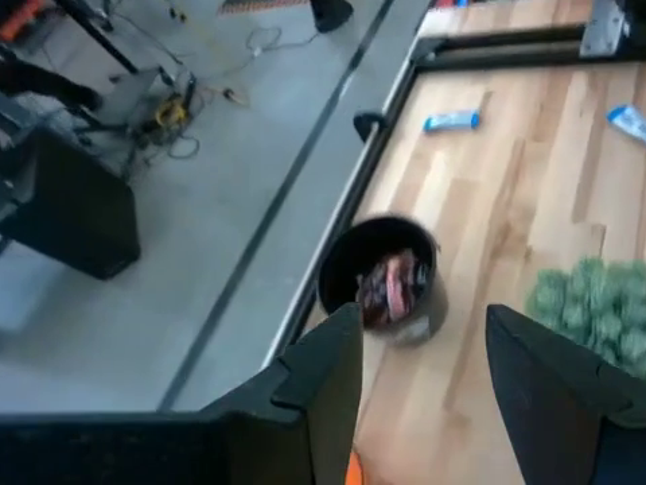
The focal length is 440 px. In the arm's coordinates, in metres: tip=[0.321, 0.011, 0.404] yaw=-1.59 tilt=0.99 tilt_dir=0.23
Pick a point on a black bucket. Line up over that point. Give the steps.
Black bucket: pixel (382, 280)
Where the gripper would land: (543, 482)
Gap right in the picture ≈ -0.144 m
Gap up in the picture ≈ 0.220 m
Picture right, in the arm's axes = (cos(yaw), sin(yaw)) = (cos(-1.59), sin(-1.59)) = (-0.019, -1.000)
Picture up, in the arm's axes = (-sin(yaw), cos(yaw)) = (1.000, -0.019)
Move = gap right × picture right + gap up × picture up = -0.144 × (-0.019, -1.000) + 0.220 × (1.000, -0.019) = (0.223, 0.140) m
Goal = tip + move = (0.321, 0.011) + (0.223, 0.140) = (0.544, 0.151) m
Distance to move = √(0.223² + 0.140²) = 0.263 m
Lined up before the move (within 0.02 m)? 0.263 ≥ 0.02, so no
